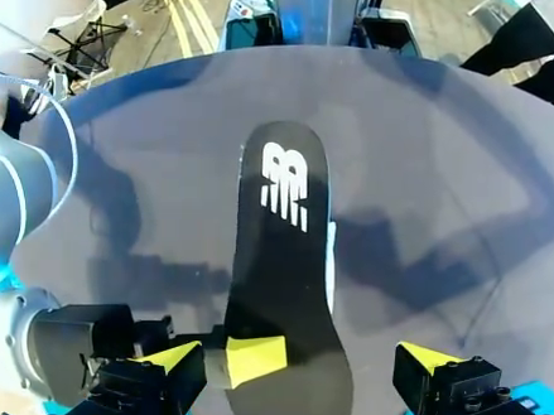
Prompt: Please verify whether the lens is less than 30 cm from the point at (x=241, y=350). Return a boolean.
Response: true

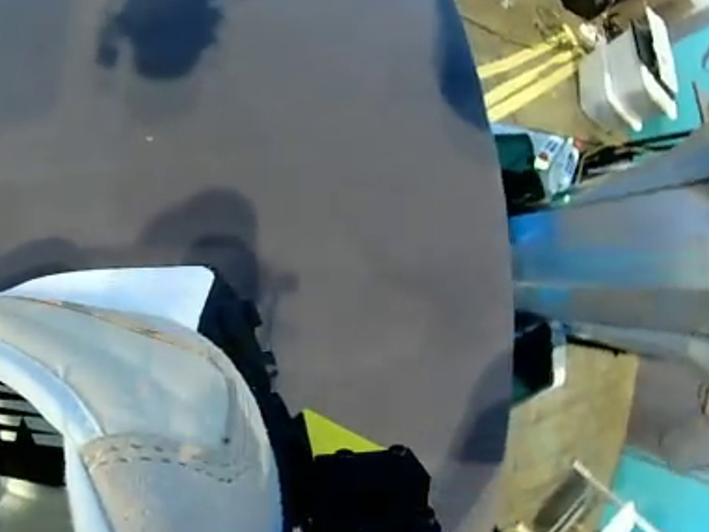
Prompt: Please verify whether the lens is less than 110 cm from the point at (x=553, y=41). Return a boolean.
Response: false

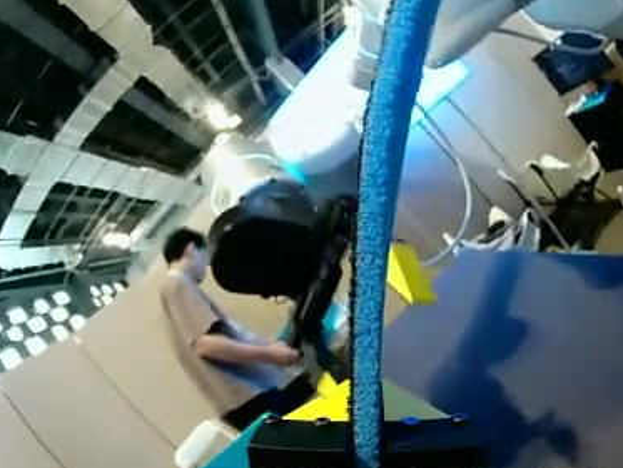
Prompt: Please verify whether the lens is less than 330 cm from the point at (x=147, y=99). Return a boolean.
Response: false

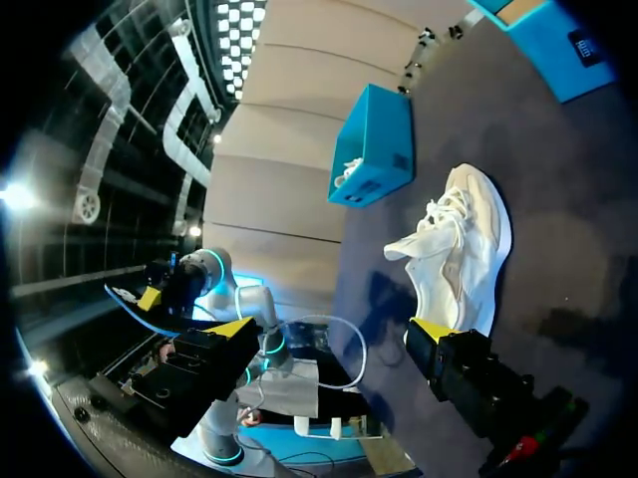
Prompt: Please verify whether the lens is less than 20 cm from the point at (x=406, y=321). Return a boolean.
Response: false

